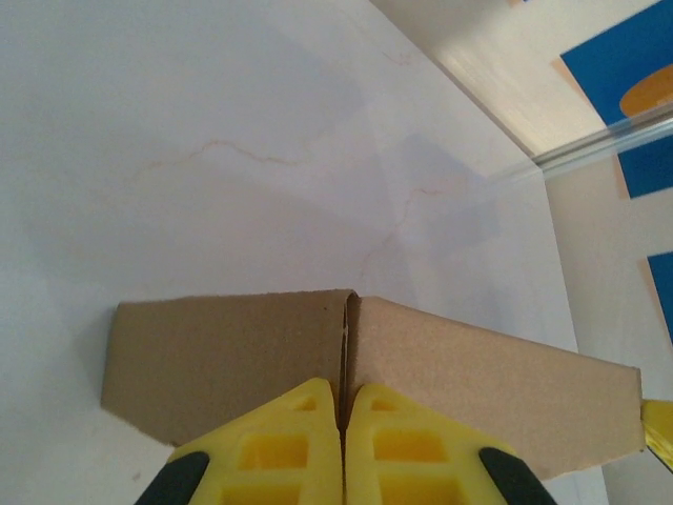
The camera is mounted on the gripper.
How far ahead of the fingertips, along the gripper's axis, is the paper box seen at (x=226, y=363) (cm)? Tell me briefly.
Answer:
Close to 2.7 centimetres.
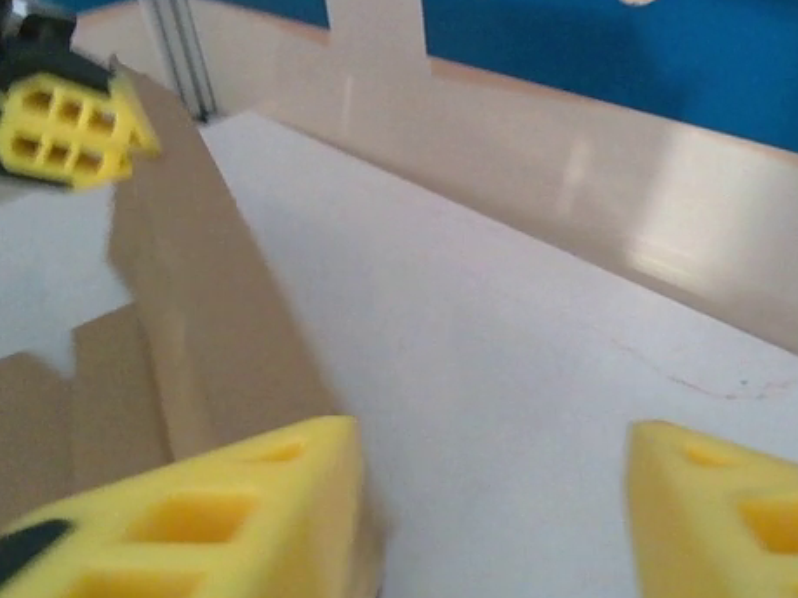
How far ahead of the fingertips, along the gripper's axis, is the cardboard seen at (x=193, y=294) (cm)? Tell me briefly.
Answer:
Close to 12.6 centimetres.
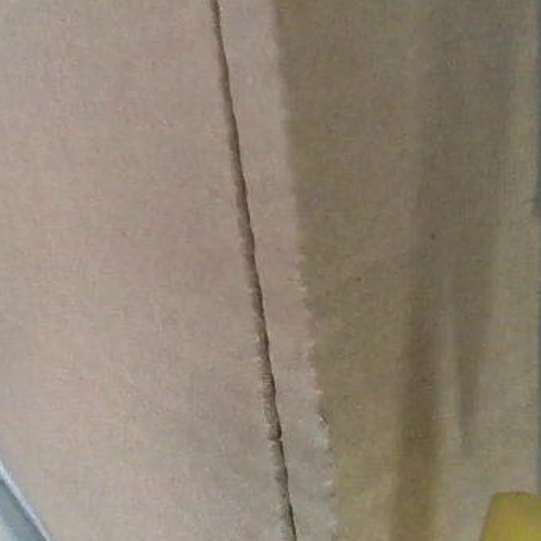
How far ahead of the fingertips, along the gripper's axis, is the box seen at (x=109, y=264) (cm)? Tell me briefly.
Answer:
Close to 4.1 centimetres.
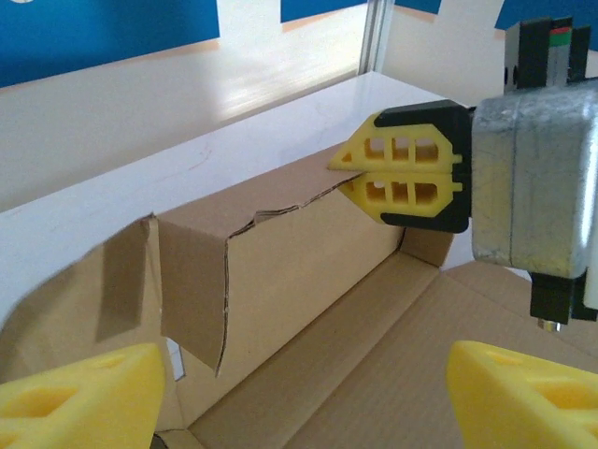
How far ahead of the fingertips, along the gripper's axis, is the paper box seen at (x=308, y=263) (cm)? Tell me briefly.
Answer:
Close to 16.8 centimetres.
